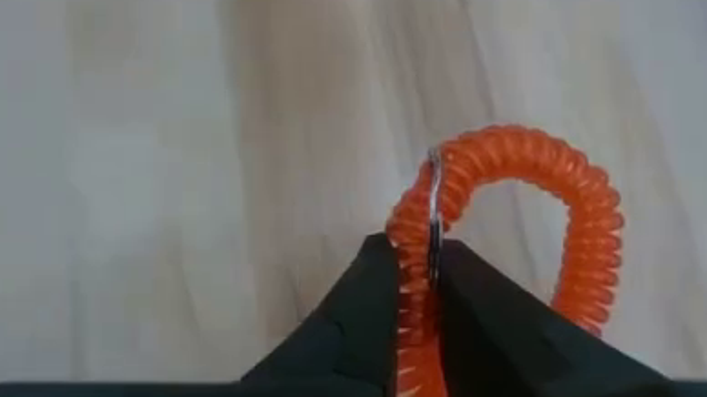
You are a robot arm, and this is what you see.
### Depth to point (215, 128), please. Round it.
16 centimeters from the camera.

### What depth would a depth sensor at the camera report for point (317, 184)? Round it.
Roughly 16 centimeters.

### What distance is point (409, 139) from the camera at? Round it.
It's 17 centimeters away.

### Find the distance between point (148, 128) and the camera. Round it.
Looks like 16 centimeters.

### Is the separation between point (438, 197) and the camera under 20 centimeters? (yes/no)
yes

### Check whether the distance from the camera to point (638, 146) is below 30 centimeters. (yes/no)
yes

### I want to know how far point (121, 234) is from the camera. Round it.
It's 15 centimeters away.

